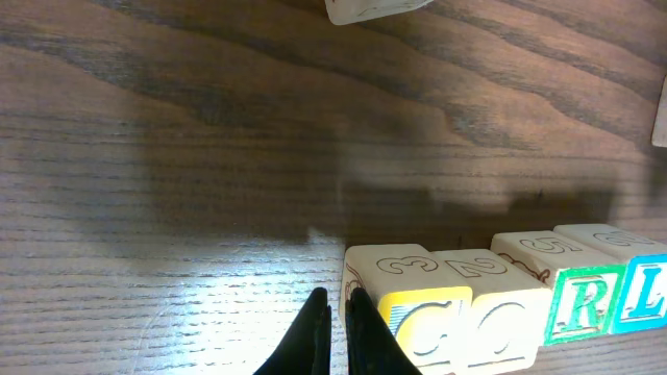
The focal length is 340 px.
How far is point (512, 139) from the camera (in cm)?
12.3
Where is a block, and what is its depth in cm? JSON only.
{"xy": [582, 272], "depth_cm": 10.6}
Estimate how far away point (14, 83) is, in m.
0.081
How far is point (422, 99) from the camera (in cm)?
11.0
